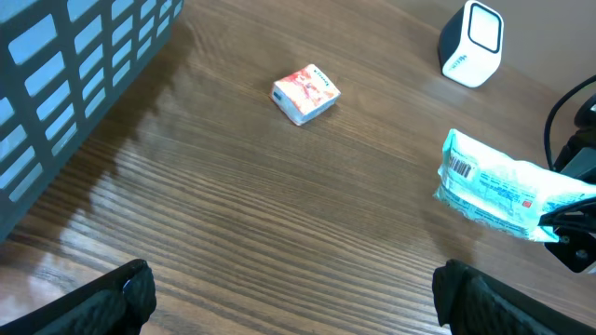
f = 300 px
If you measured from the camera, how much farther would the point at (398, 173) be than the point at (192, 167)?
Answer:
About 9.8 centimeters
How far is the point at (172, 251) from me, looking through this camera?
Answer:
About 24.7 centimeters
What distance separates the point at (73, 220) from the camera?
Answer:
About 23.1 centimeters
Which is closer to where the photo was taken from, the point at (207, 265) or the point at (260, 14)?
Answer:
The point at (207, 265)
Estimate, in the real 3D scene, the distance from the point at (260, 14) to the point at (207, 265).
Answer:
About 35.5 centimeters
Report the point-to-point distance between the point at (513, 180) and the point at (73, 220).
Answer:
About 34.8 centimeters
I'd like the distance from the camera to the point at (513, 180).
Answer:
About 24.0 centimeters
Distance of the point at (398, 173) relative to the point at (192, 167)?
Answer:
About 24.8 centimeters
